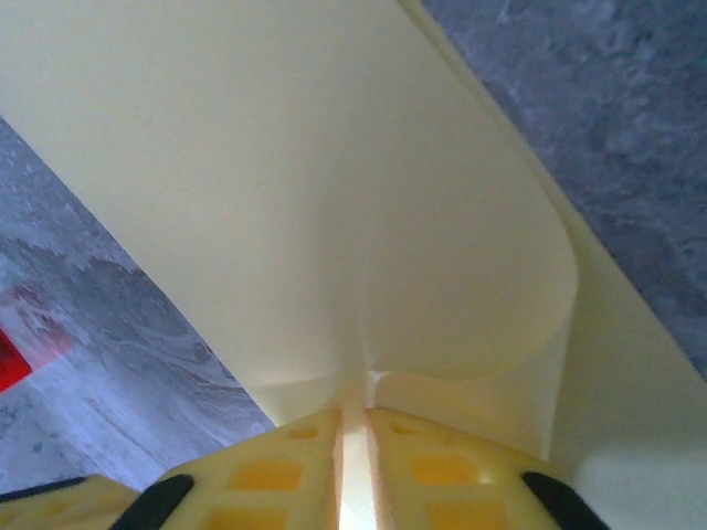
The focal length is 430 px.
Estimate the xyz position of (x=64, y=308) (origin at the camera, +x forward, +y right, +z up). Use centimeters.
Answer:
(19.0, -12.9, -1.9)

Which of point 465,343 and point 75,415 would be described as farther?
point 75,415

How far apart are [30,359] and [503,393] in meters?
0.358

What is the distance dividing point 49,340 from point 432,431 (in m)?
0.248

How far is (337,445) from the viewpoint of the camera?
0.082 metres

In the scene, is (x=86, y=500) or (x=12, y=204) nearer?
(x=86, y=500)

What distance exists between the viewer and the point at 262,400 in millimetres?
120

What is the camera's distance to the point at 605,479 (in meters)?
0.065

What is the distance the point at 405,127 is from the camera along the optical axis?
5.5 cm

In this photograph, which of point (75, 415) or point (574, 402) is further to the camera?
point (75, 415)

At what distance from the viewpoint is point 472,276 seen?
61 mm

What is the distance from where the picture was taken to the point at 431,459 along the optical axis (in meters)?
0.071

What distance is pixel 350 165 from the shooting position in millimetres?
63

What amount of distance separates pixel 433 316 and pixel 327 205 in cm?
2.4

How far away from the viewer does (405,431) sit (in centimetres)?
7.9

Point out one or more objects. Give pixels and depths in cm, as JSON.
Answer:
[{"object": "paper", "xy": [333, 199], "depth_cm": 6.8}]

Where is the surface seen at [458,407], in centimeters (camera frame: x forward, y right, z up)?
(7.6, 1.8, -2.5)

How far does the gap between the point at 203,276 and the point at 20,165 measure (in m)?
0.083
